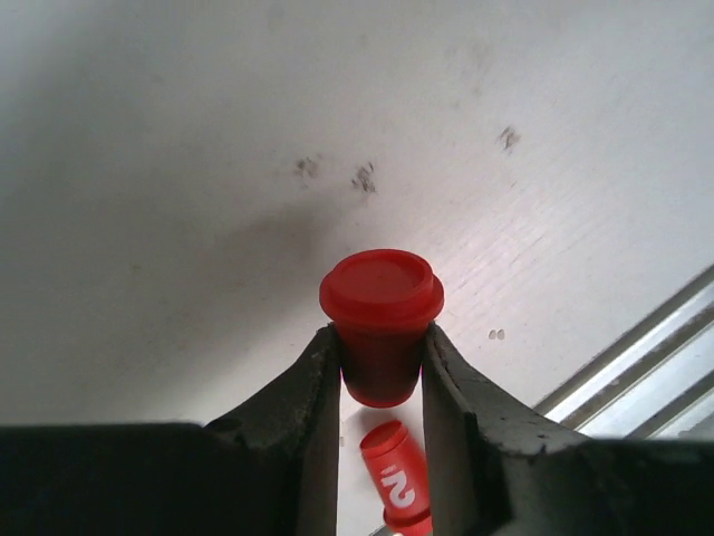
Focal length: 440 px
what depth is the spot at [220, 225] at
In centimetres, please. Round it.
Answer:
Around 19 cm.
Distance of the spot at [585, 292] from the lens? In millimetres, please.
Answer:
About 200 mm from the camera.
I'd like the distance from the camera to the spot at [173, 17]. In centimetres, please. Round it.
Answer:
Close to 18 cm.
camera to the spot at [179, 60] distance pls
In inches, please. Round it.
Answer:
Approximately 7 in.
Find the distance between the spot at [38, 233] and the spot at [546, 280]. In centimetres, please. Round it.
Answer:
About 23 cm, straight-line.
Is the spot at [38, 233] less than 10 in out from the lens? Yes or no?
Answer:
Yes
